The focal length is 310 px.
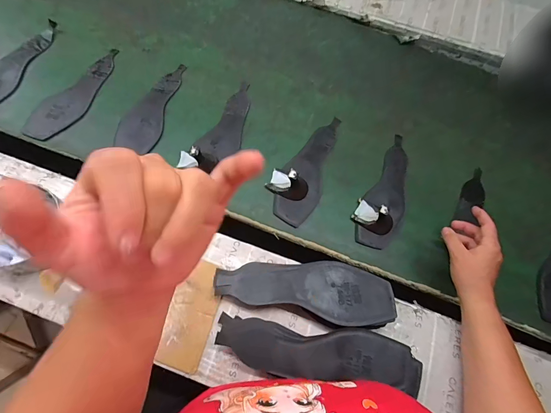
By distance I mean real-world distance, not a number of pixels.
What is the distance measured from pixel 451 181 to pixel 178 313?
536 millimetres

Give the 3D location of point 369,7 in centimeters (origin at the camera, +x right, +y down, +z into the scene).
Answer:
(21.8, -46.3, 72.3)

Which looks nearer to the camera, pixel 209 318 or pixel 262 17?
pixel 209 318

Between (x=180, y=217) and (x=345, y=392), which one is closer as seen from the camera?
(x=180, y=217)

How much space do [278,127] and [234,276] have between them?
306mm

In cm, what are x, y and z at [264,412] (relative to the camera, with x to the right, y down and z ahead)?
(-0.9, 16.0, 24.3)

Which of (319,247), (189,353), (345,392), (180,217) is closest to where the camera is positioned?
(180,217)

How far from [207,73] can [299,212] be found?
34.8 cm

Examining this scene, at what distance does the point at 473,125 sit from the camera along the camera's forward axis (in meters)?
0.671

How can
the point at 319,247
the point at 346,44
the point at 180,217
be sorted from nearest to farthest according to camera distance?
the point at 180,217
the point at 319,247
the point at 346,44

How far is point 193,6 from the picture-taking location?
0.718 metres

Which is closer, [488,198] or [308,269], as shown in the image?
[308,269]

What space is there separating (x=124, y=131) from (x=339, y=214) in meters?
0.419

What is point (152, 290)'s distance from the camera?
193 mm

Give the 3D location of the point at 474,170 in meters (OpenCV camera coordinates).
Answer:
(0.395, -0.072, 0.618)

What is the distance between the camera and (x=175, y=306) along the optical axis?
0.440m

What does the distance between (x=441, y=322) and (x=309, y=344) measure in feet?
0.673

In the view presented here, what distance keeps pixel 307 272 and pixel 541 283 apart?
0.435 m

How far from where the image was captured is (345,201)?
1.811 ft

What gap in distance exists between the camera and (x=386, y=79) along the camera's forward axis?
66.7cm

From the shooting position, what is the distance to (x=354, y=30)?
719mm

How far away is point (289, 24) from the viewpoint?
0.702 metres

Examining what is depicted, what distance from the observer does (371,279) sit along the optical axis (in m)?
0.433
